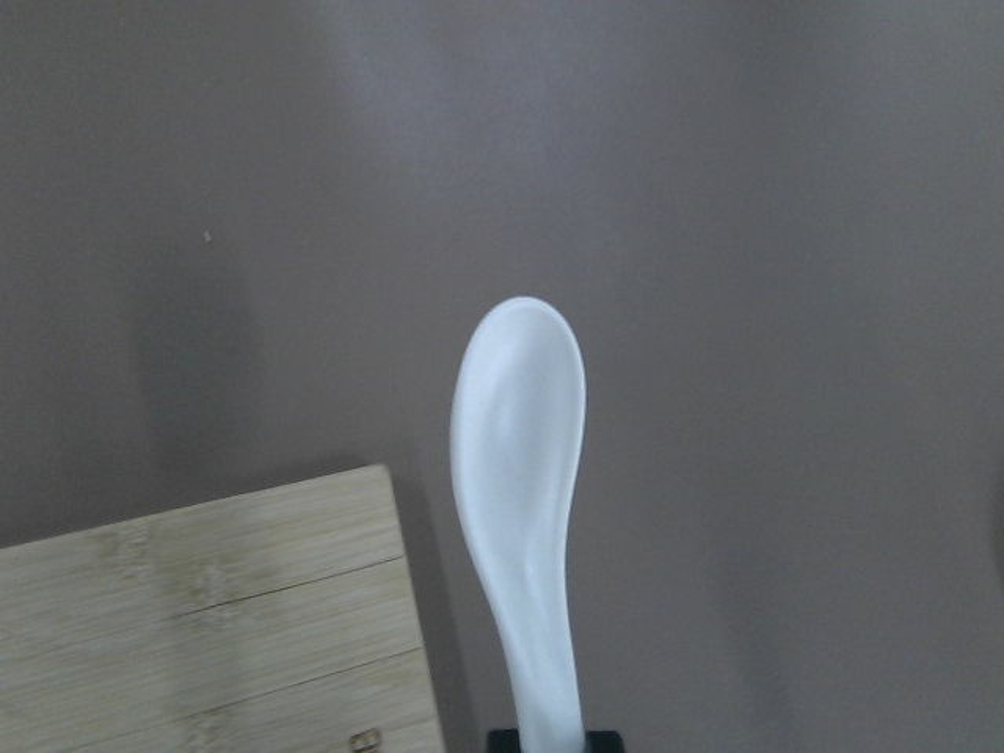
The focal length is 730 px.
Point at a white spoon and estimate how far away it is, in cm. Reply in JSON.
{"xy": [518, 419], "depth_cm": 18.3}
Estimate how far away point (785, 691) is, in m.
0.292
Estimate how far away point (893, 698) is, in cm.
30.2
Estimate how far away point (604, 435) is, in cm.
29.9
